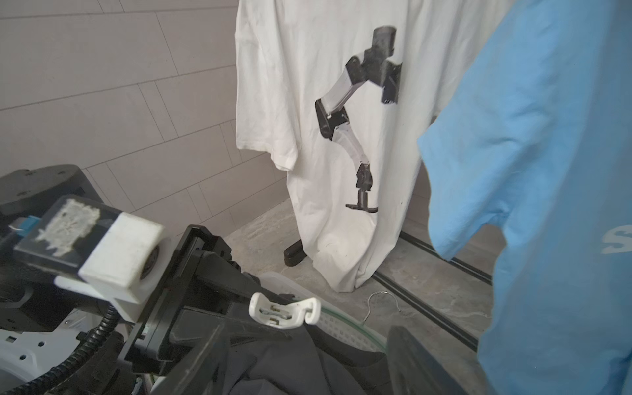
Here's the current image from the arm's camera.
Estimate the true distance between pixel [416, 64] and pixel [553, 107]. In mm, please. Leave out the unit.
279
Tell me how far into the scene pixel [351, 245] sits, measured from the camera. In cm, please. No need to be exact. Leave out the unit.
52
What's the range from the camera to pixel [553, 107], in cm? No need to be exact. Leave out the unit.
15
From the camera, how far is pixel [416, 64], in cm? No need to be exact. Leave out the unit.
37
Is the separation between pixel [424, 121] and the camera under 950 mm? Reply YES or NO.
YES
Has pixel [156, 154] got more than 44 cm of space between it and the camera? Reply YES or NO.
YES
